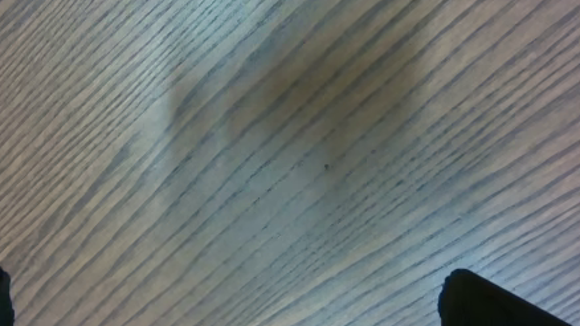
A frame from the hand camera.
The spot at pixel x=93, y=108 and the spot at pixel x=197, y=43: distance in centimeters? Use a full sentence. -> The spot at pixel x=197, y=43 lies at a distance from the spot at pixel x=93, y=108 of about 6.5 cm.
Where along the depth axis is the spot at pixel x=93, y=108, counting from the camera in centimeters? Use a full sentence. -> The spot at pixel x=93, y=108 appears at a camera distance of 21.0 cm.
Give the depth of the spot at pixel x=225, y=240 relative to the camera. Give it in centimeters. Tell me briefly. -> The depth of the spot at pixel x=225, y=240 is 23.0 cm.
I want to know how far the spot at pixel x=58, y=277 is from the camera. Give it in centimeters. Use a full sentence. -> The estimated depth of the spot at pixel x=58, y=277 from the camera is 23.7 cm.
What's the camera-distance offset of the spot at pixel x=172, y=170 beyond the spot at pixel x=454, y=322 in centimeters? Use a full sentence. -> In this image, the spot at pixel x=172, y=170 is behind the spot at pixel x=454, y=322 by roughly 12.0 cm.
How far does the camera sit from the spot at pixel x=86, y=282 in centimeters? Use a full sentence. -> The distance between the lens and the spot at pixel x=86, y=282 is 23.8 cm.
